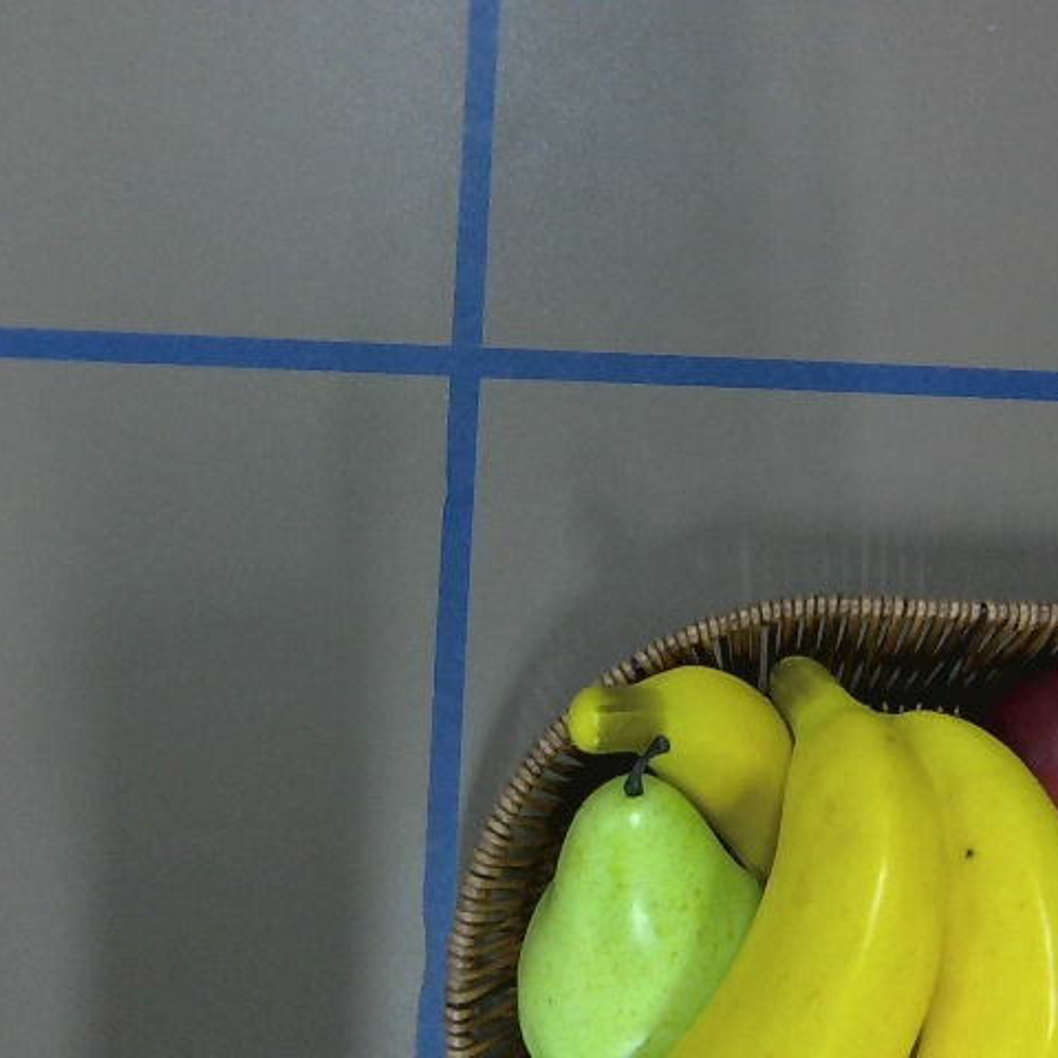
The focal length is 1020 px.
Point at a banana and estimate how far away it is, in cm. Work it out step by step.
Position in the image: (728, 759)
Edges: (672, 782), (744, 682)
Apparent span = sqrt((744 - 672)**2 + (782 - 682)**2) = 123 px
Actual span ~ 3.5 cm
Distance from the camera = focal length * actual span / apparent span = 1020 * 3.5 / 123 = 29.0 cm
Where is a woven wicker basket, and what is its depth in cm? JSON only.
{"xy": [900, 651], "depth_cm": 31.3}
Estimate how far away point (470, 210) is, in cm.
34.3
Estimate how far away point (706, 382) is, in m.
0.34
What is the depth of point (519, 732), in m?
0.34
